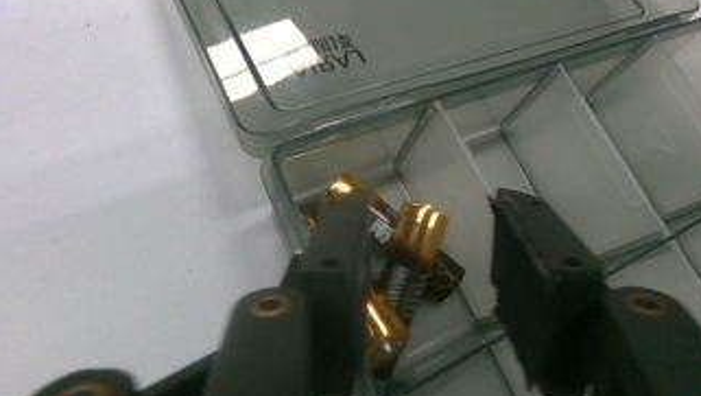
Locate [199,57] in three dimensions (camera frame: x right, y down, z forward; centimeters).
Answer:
(-5.2, -4.9, 17.0)

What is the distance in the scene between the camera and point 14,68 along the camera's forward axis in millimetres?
156

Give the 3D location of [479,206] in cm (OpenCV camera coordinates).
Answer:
(3.6, 0.2, 12.9)

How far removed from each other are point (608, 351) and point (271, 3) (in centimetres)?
16.7

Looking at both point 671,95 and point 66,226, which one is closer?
point 66,226

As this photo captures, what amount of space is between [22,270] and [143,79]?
0.224 feet

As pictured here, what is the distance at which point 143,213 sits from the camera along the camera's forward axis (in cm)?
14.7

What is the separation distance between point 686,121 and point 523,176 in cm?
6.1

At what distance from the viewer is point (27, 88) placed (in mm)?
155

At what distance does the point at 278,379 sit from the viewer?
0.188 feet

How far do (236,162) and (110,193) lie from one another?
0.125 ft

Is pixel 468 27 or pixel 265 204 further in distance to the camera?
pixel 468 27

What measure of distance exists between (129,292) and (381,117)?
0.086 metres

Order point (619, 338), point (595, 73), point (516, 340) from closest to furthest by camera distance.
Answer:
point (619, 338), point (516, 340), point (595, 73)

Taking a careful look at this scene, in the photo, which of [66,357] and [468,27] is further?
[468,27]

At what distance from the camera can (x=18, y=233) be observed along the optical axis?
0.456ft

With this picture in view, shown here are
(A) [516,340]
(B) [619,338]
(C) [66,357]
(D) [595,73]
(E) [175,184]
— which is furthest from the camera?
(D) [595,73]

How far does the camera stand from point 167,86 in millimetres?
164

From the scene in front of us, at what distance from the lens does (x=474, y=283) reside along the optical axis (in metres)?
0.145

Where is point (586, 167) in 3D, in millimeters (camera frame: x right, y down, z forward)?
(77, -10, 150)

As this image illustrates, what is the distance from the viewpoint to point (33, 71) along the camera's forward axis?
0.515 feet

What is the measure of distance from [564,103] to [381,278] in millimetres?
83

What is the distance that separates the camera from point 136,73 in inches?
6.44
